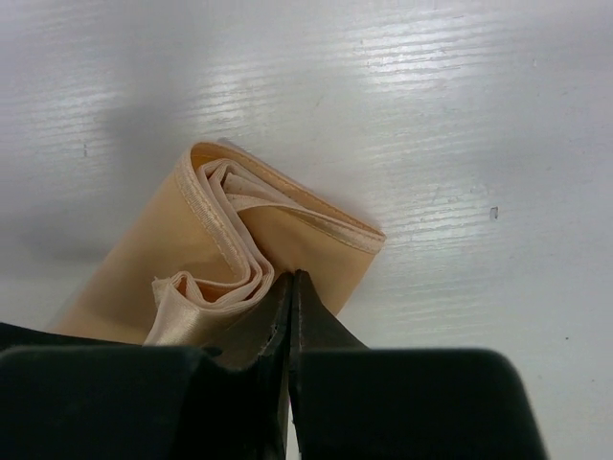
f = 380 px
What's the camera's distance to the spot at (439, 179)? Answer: 14.6 cm
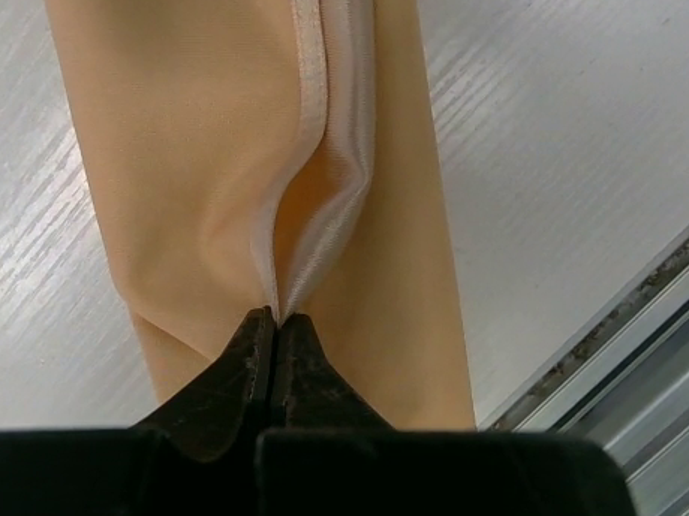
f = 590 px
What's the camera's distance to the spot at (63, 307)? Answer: 17.1 cm
